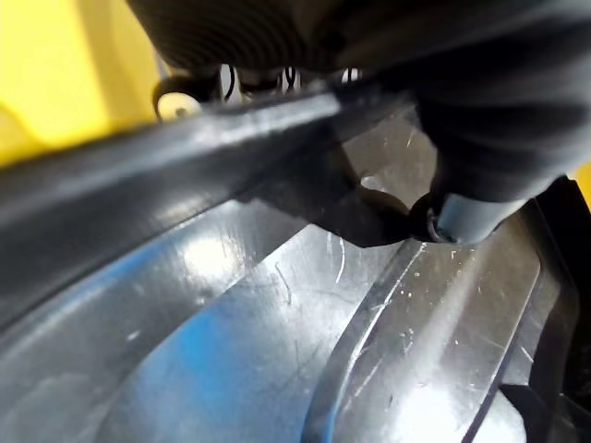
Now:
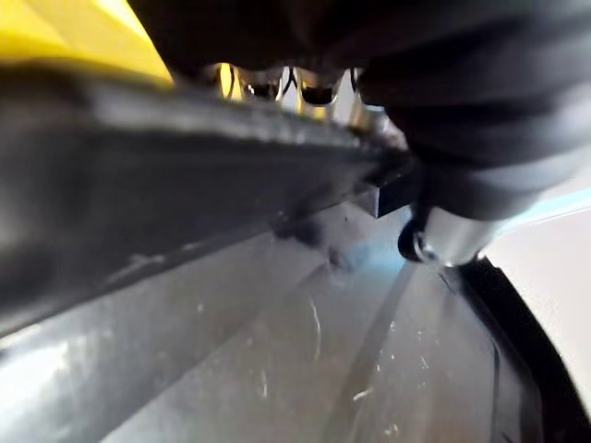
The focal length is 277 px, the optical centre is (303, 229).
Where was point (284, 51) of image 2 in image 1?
on the gripper
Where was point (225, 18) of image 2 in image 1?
on the gripper
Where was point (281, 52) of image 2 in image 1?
on the gripper
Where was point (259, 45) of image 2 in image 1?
on the gripper
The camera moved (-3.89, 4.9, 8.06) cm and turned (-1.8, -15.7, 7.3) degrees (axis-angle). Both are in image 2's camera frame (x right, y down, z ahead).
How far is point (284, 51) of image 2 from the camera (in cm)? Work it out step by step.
Same point in image 1: it moves with the camera, so can't triangulate
Depth: about 6.6 cm
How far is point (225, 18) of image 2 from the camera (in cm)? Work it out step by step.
Same point in image 1: it moves with the camera, so can't triangulate
Depth: about 6.7 cm
